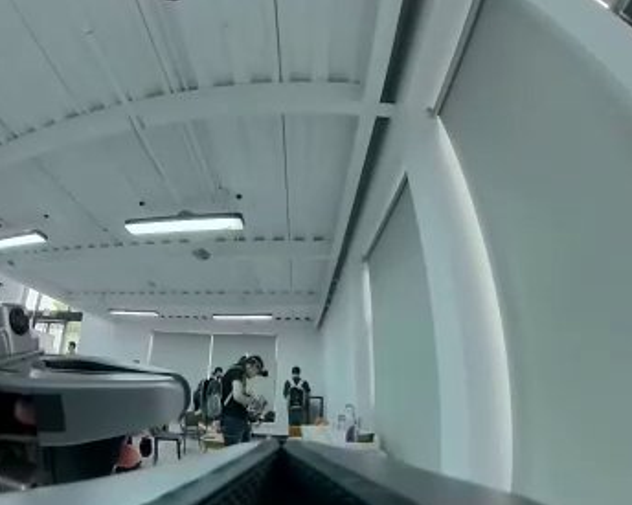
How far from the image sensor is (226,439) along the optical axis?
195.7 cm

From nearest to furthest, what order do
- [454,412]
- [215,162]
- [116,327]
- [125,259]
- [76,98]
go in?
[454,412]
[76,98]
[215,162]
[125,259]
[116,327]

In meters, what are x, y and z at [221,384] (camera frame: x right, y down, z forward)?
(-0.830, 1.157, 2.183)

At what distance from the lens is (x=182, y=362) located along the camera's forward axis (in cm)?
390.1

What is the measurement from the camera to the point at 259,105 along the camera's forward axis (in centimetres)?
159.8

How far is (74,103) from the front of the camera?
1475mm

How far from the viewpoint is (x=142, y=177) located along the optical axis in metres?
2.21

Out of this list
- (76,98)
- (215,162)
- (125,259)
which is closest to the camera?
(76,98)

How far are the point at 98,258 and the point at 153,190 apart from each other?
1.57 metres

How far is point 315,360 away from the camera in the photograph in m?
4.18

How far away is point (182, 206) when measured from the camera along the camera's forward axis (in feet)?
7.85

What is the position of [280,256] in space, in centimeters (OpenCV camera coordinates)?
(-40.5, 3.8, 316.5)

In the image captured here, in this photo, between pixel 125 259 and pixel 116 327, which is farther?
pixel 116 327

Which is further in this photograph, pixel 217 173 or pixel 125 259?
pixel 125 259

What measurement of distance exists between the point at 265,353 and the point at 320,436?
243.7 centimetres

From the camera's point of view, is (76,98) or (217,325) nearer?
(76,98)

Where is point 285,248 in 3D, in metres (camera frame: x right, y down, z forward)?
(-0.345, -0.046, 3.200)

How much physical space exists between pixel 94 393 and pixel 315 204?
2713 mm

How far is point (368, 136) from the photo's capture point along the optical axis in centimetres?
184.5

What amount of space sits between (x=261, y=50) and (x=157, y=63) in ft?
2.09

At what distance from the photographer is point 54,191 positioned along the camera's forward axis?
211.9 cm

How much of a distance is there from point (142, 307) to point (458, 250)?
14.083 ft

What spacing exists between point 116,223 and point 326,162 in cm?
236.6
